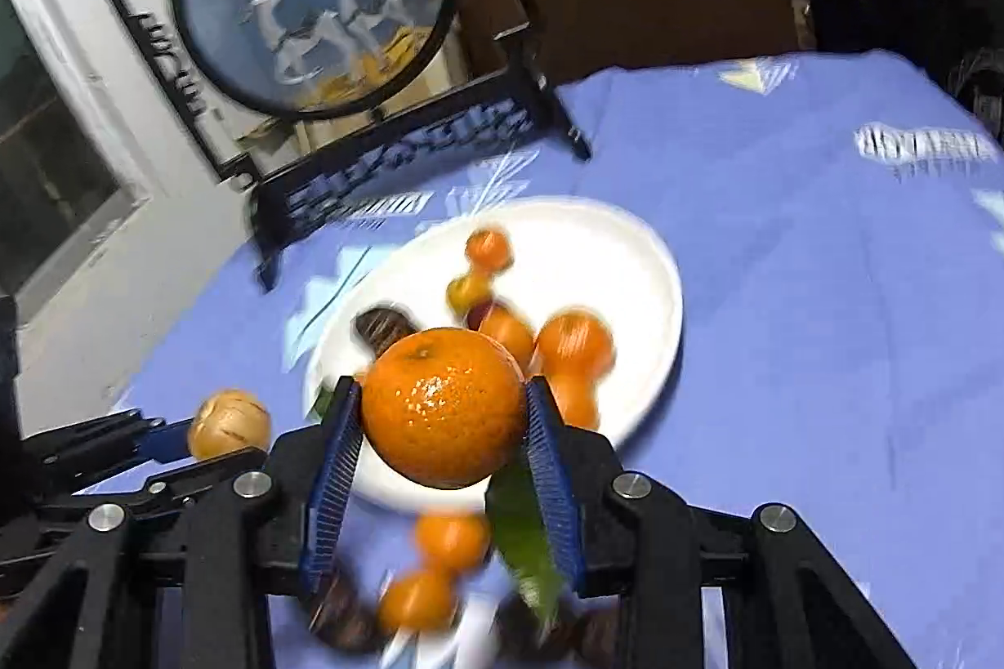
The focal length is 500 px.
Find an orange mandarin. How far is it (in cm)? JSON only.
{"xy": [443, 406], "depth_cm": 10.9}
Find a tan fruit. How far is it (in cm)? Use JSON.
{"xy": [227, 424], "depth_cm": 18.6}
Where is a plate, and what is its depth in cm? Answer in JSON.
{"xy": [646, 279], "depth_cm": 30.5}
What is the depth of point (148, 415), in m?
0.44
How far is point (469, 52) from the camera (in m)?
1.24
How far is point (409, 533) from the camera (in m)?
0.26
